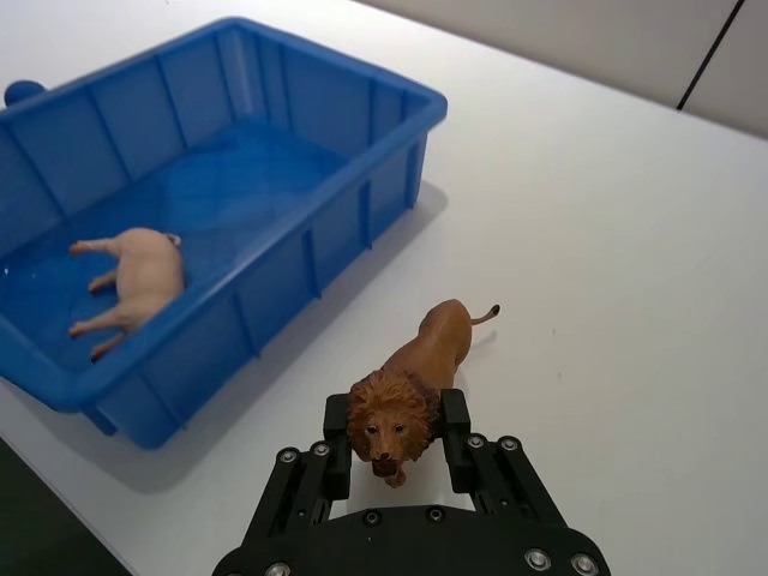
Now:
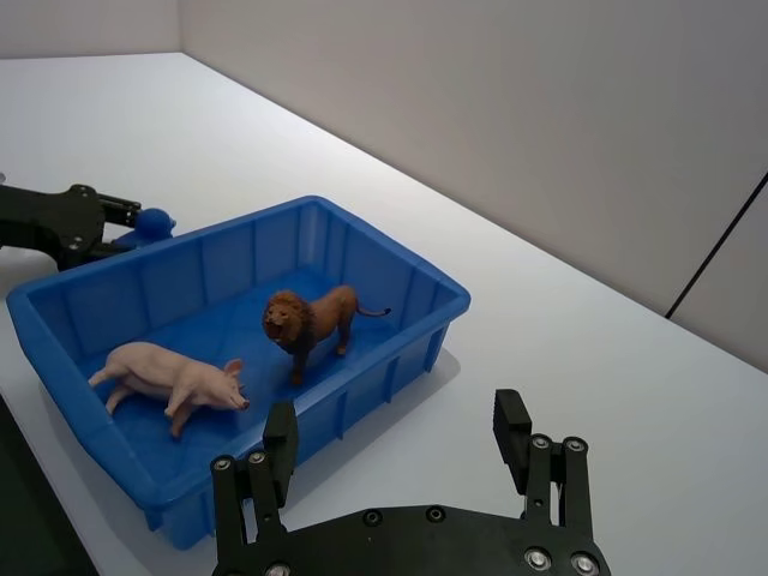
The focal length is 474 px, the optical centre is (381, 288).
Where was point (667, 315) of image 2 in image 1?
[679, 105]
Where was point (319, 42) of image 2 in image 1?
out of view
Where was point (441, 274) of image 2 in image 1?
[406, 80]
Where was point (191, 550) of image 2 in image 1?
[162, 449]
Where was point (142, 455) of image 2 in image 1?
[83, 358]
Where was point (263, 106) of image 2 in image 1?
out of view
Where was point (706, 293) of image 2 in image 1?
[725, 66]
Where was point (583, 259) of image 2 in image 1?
[574, 59]
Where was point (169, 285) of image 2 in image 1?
[69, 155]
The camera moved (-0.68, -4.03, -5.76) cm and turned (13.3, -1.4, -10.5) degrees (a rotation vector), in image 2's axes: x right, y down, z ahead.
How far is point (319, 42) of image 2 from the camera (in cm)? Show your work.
Same point in image 1: out of view, so can't triangulate
Estimated depth ~ 68.2 cm
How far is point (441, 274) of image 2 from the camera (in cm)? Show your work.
Same point in image 1: (406, 80)
Lens distortion: small
Corrected for the turn = (406, 80) rotated by (-13.3, 1.4, 10.5) degrees = (441, 209)
Parallax in y = 209 - 274 = -65 px
Pixels from centre = 209 - 288 = -79 px
Depth = (focal length * move down - pixels from centre * move ahead) / parallax = (474 * (-4.03) - (-79) * (-5.76)) / (-65) = (-1910.22 - 455.04) / (-65) = -2365.26 / (-65) = 36.4 cm
